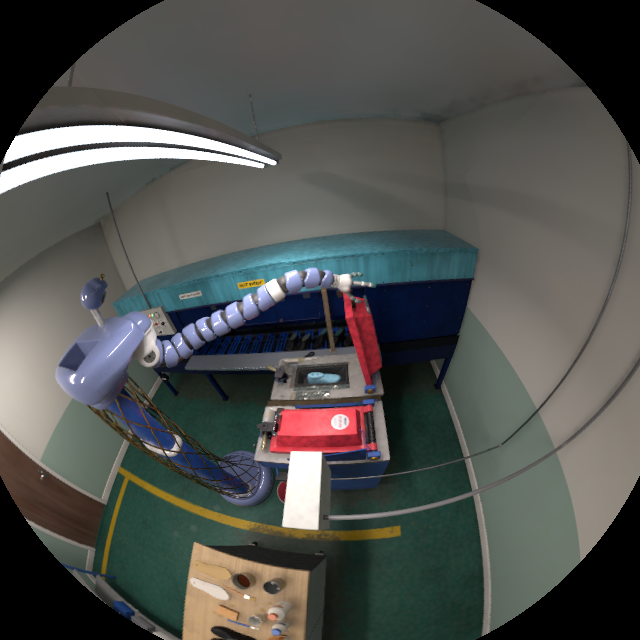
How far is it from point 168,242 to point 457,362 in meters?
3.33

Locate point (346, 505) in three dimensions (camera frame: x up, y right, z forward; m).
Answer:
(-1.582, 0.226, 1.338)

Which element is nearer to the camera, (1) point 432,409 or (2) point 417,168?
(2) point 417,168

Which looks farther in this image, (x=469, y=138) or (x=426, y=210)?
(x=426, y=210)

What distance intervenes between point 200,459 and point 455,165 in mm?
2784

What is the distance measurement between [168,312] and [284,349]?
1.28 meters

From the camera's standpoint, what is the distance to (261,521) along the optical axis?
124.7 centimetres

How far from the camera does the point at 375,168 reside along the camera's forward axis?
1476 millimetres

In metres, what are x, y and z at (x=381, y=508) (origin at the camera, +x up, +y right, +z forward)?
(-1.586, 0.517, 1.258)

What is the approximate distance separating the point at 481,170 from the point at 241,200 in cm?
198.9

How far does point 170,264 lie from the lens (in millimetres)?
2055

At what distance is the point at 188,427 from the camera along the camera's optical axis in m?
2.12

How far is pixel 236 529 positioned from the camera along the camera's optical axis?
1.16 m

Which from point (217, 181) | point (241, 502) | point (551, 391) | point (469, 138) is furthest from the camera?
point (217, 181)

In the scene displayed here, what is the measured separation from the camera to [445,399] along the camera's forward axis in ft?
6.59

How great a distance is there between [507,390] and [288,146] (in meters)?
2.50

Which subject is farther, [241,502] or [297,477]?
[241,502]

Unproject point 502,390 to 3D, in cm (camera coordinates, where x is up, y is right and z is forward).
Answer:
(-49.0, 126.9, 105.2)

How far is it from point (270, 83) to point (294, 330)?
224.0cm

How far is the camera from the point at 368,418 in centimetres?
108.5

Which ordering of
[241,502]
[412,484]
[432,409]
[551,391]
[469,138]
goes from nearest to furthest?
[551,391], [469,138], [241,502], [412,484], [432,409]

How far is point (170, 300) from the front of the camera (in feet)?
5.30

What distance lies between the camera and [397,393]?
2.23m
